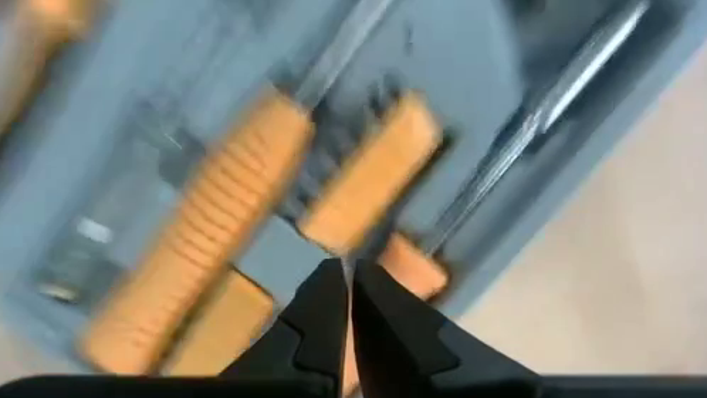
distance camera the spot at <568, 47>
A rough figure will do. Don't use digits. Answer: Twelve centimetres
How far off is the spot at <212, 252> from whoever took this picture? A rough figure will do. Don't use digits. Answer: Fourteen centimetres
Of the two, the spot at <80, 304> and the spot at <474, 16>, which is closest to the camera? Answer: The spot at <474, 16>
distance from camera to the spot at <337, 314>? A rough figure will do. Don't use digits. Answer: Eight centimetres
What depth does the camera see the spot at <540, 31> at? A rough figure will do. Don't use digits. Answer: Thirteen centimetres
